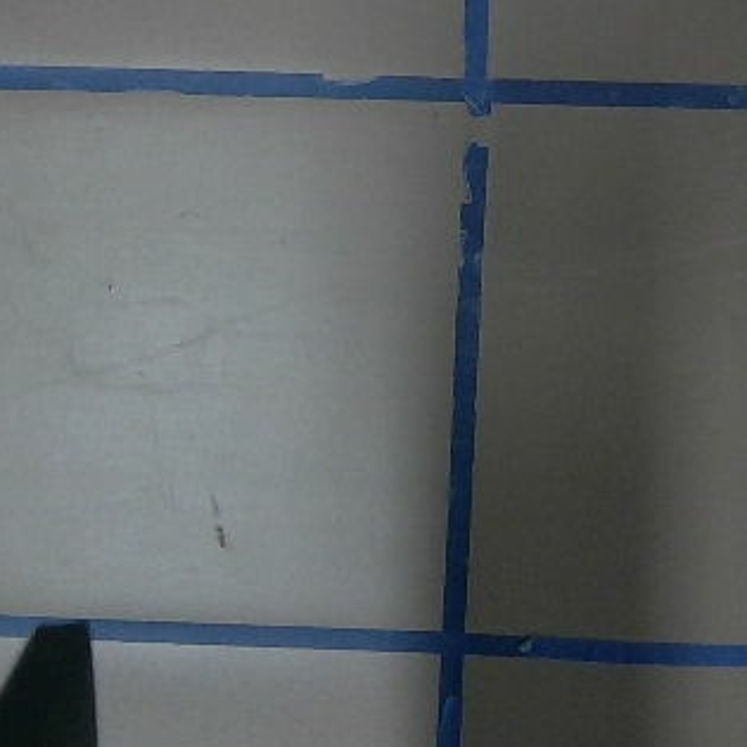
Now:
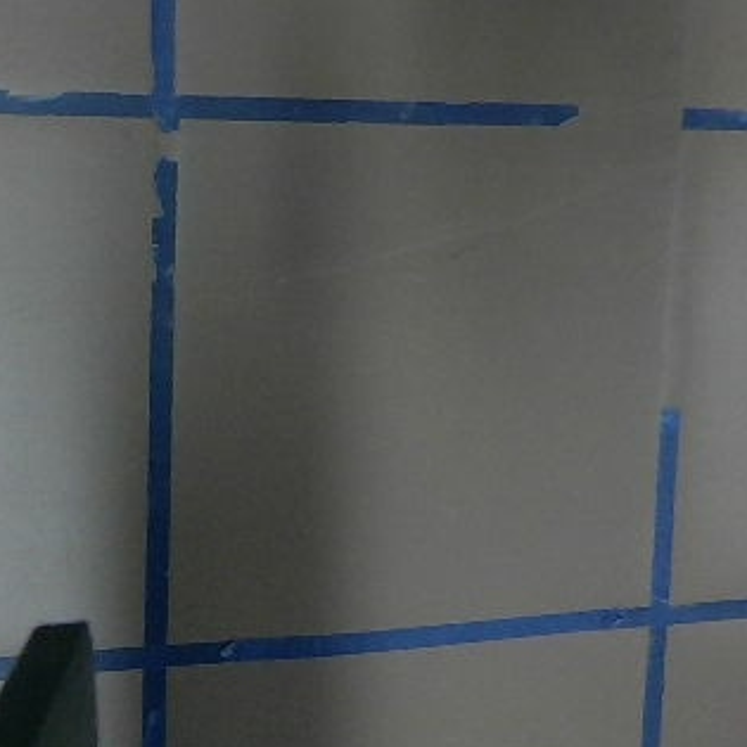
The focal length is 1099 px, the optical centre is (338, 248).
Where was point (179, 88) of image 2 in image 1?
[491, 72]
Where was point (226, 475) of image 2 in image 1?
[528, 468]
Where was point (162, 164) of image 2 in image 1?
[472, 149]
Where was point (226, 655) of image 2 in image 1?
[524, 650]
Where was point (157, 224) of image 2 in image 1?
[466, 209]
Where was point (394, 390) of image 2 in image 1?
[711, 391]
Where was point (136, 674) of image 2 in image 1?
[434, 659]
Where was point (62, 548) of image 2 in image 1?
[364, 527]
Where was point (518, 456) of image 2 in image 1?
out of view
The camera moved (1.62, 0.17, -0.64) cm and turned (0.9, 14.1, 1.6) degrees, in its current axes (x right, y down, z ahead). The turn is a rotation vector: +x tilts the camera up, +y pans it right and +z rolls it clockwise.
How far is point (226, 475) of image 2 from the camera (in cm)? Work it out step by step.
In image 1: (528, 468)
Lens distortion: small
Without the rotation = (528, 468) rotated by (-0.9, -14.1, -1.6) degrees = (262, 482)
Shift in x = 262 − 226 = 36 px
Pixels from centre = 262 − 338 = -76 px
Depth = (focal length × move right − pixels from centre × move ahead) / shift = (1099 × 1.62 − (-76) × (-0.64)) / 36 = (1780.38 − 48.64) / 36 = 1731.74 / 36 = 48.1 cm
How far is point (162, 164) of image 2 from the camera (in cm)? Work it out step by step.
In image 1: (472, 149)
Lens distortion: small
Without the rotation = (472, 149) rotated by (-0.9, -14.1, -1.6) degrees = (198, 166)
Shift in x = 198 − 162 = 36 px
Pixels from centre = 198 − 338 = -140 px
Depth = (focal length × move right − pixels from centre × move ahead) / shift = (1099 × 1.62 − (-140) × (-0.64)) / 36 = (1780.38 − 89.6) / 36 = 1690.78 / 36 = 47.0 cm
